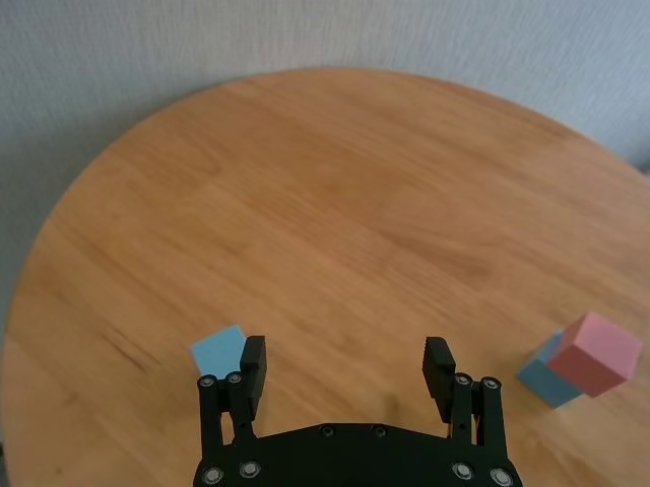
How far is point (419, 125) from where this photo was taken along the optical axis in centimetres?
44.3

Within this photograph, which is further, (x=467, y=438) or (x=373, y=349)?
(x=373, y=349)

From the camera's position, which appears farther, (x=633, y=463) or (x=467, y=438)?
(x=633, y=463)

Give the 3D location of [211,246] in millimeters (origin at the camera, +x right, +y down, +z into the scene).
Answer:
(-83, -1, 306)

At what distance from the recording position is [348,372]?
0.832 feet

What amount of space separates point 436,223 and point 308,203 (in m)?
0.113

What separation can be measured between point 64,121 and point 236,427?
42.2cm

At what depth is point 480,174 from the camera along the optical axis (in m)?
0.399

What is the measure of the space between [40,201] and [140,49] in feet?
0.713

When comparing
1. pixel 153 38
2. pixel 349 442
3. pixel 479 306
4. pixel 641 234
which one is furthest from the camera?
pixel 153 38

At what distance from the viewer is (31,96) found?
38.3 cm

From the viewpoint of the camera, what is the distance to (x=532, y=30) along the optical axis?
2.068 feet

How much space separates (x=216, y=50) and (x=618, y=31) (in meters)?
0.752

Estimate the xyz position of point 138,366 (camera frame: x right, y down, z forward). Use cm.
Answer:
(-11.0, 7.2, 24.1)

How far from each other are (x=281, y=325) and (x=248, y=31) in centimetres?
33.4

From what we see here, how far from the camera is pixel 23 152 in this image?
1.366 feet

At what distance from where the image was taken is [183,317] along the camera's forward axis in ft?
0.870

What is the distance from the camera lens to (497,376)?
26.3cm

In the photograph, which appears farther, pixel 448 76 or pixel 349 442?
pixel 448 76

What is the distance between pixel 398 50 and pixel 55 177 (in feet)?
1.509

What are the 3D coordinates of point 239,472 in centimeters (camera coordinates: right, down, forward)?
(-2.1, 5.8, 10.3)

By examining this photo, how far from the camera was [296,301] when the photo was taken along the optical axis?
0.282 metres

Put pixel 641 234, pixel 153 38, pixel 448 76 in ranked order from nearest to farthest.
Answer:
pixel 641 234 → pixel 153 38 → pixel 448 76
